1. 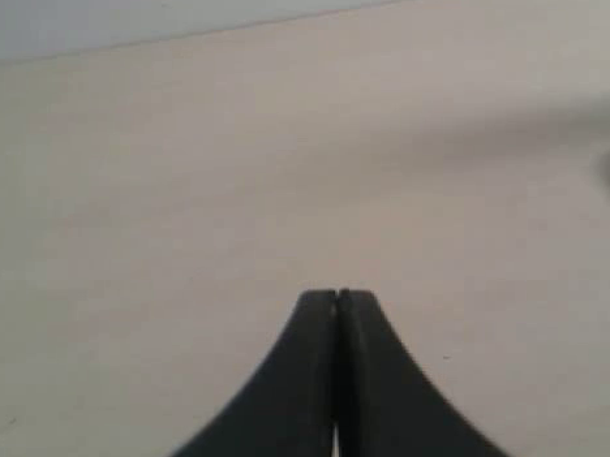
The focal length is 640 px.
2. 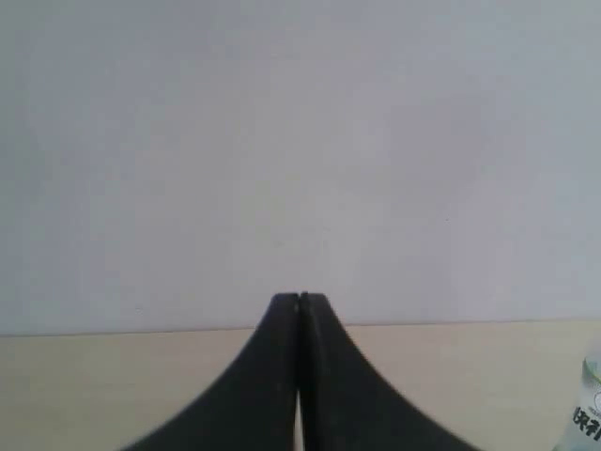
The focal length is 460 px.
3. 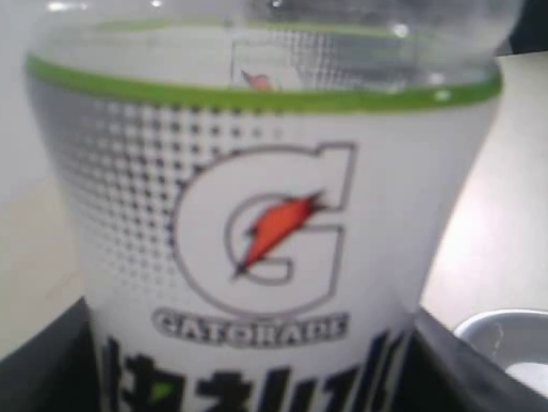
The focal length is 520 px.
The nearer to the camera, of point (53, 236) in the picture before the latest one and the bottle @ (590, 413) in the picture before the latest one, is the bottle @ (590, 413) in the picture before the latest one.
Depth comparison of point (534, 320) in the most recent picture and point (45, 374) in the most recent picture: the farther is point (534, 320) in the most recent picture.
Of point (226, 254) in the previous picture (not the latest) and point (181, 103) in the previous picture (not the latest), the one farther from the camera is point (226, 254) in the previous picture (not the latest).
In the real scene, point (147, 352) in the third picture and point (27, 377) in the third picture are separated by 1.6 cm, point to point.
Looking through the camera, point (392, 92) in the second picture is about 53.2 cm away.
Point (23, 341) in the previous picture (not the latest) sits 56.1 cm from the camera.
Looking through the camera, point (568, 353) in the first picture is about 31.7 cm away.
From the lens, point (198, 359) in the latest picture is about 6.8 cm away.
